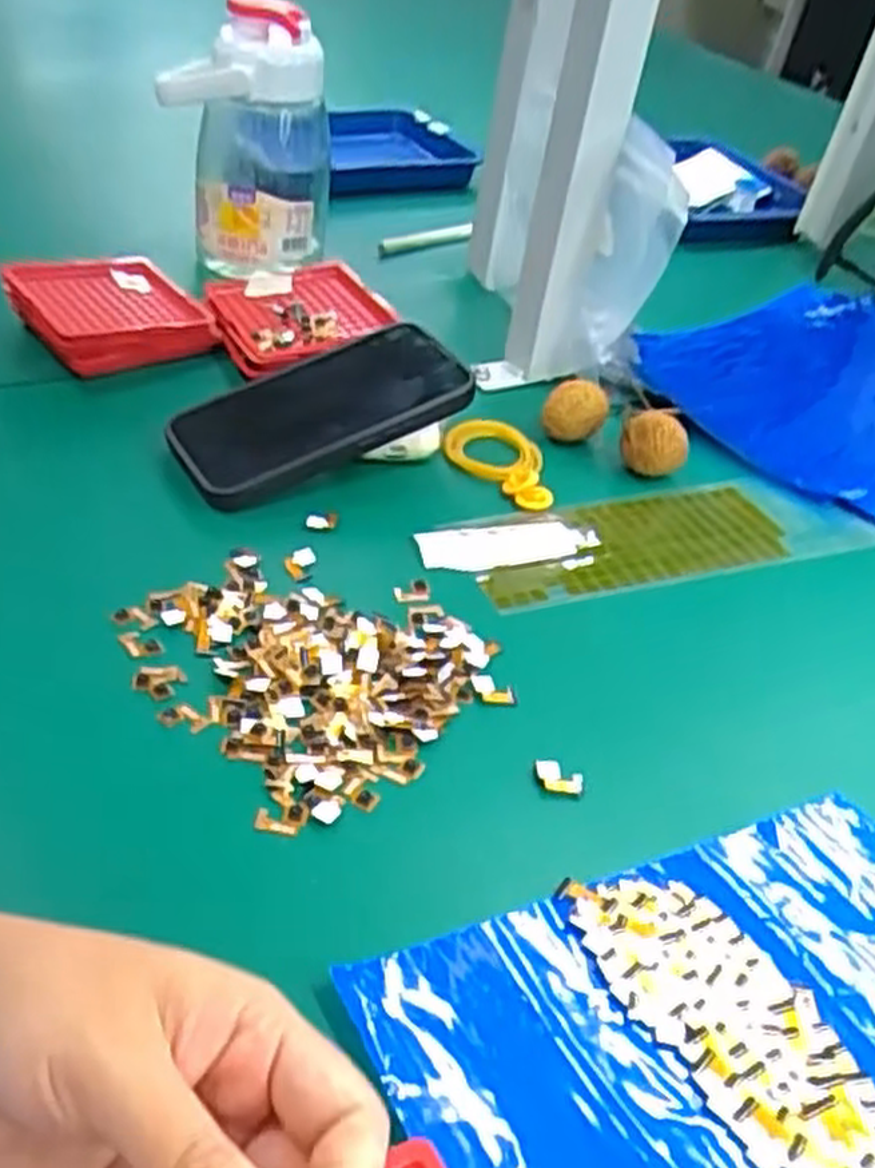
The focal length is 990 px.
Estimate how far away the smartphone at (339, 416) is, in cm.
53.0
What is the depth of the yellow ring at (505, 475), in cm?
55.5
